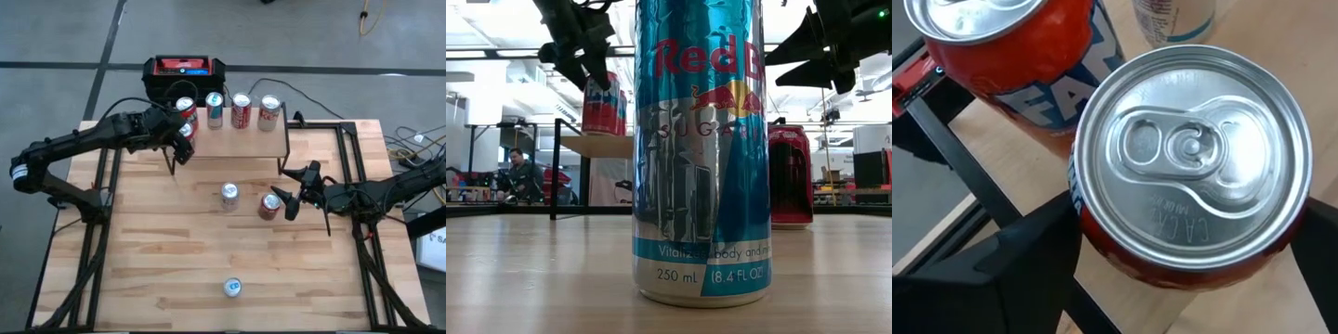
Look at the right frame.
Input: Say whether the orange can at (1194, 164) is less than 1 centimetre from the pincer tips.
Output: Nope
